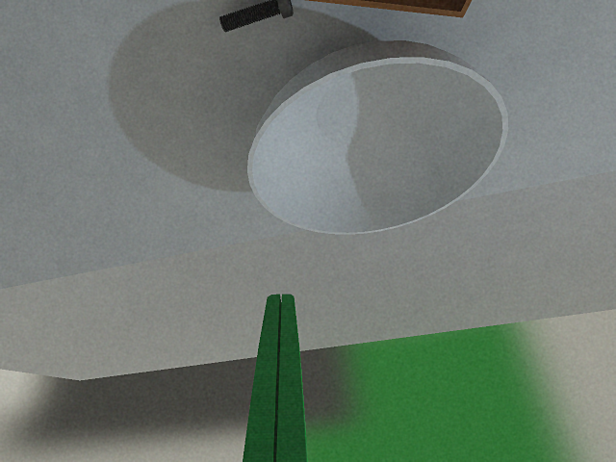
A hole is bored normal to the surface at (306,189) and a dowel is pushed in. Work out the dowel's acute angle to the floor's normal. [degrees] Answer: 58 deg
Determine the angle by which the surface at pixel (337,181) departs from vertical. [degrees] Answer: 42 deg
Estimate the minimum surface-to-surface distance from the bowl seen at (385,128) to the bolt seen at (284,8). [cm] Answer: 2.5 cm
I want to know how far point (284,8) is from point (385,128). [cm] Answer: 11.8 cm
